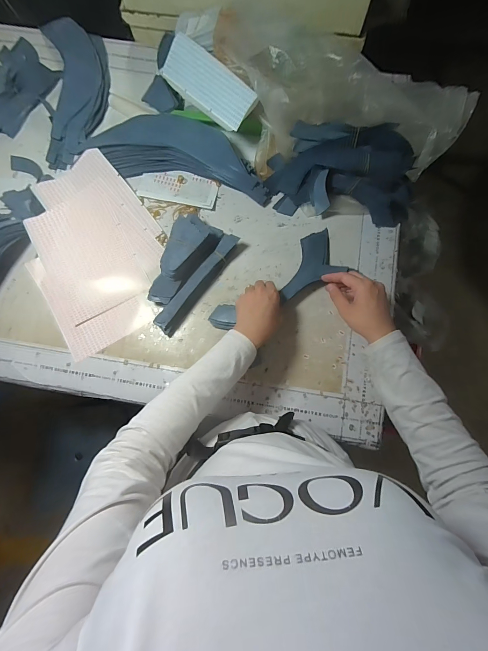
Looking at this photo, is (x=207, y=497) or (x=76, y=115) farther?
(x=76, y=115)

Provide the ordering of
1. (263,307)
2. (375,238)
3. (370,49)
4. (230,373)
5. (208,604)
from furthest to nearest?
(370,49) > (375,238) > (263,307) > (230,373) > (208,604)

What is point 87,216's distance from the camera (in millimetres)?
557

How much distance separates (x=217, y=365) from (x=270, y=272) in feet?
0.739

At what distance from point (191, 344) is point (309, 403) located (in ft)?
0.732

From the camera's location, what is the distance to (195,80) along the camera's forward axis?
53.6 cm

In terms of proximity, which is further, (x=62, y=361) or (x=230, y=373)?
(x=62, y=361)

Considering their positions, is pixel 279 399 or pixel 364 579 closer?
pixel 364 579

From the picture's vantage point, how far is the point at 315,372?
0.518 metres

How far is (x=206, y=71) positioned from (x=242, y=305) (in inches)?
16.38

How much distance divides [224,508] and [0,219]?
1.895 feet

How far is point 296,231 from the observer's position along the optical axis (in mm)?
565

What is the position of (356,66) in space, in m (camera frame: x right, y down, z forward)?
(0.169, -0.390, 0.458)

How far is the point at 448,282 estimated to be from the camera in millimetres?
1506

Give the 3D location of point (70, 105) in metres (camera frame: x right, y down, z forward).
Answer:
(-0.341, -0.430, 0.596)

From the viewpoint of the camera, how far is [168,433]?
14.12 inches

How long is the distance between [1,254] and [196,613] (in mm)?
594

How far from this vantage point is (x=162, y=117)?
0.558m

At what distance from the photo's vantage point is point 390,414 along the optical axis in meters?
0.419

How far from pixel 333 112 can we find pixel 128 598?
0.643m

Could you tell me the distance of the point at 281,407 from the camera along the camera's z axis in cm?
50.3

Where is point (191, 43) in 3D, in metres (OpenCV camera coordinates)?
(-0.093, -0.492, 0.532)

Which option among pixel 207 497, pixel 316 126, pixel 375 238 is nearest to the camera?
pixel 207 497
